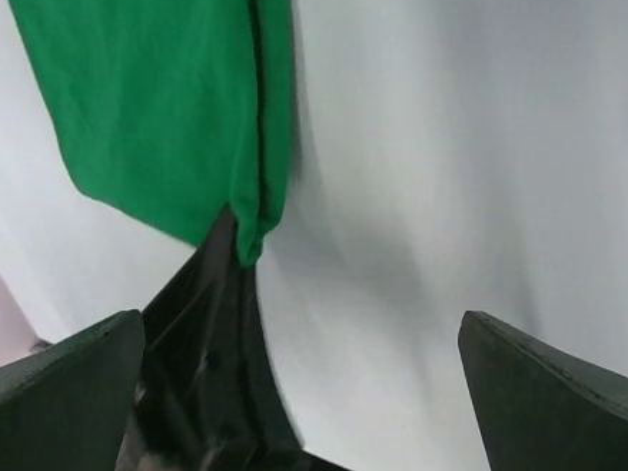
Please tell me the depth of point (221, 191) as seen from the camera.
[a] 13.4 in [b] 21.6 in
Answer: a
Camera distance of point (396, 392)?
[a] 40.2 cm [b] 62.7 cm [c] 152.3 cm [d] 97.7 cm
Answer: a
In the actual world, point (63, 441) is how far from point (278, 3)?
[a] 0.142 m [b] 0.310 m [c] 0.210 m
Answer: c
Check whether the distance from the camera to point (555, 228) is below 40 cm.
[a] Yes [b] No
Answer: a
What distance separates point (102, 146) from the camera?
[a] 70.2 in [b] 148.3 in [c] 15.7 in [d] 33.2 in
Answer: c
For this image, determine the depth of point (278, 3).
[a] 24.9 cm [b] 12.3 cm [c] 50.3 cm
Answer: a
